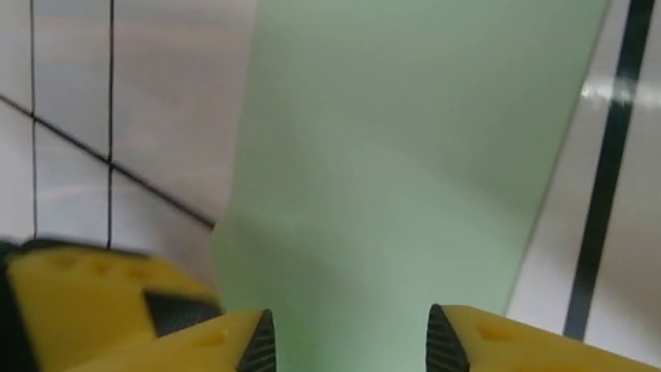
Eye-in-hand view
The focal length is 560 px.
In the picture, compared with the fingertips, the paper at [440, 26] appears higher.
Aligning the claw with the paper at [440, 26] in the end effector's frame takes 1.9 cm to the right and 3.9 cm up.
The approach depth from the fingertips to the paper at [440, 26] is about 4.8 cm.
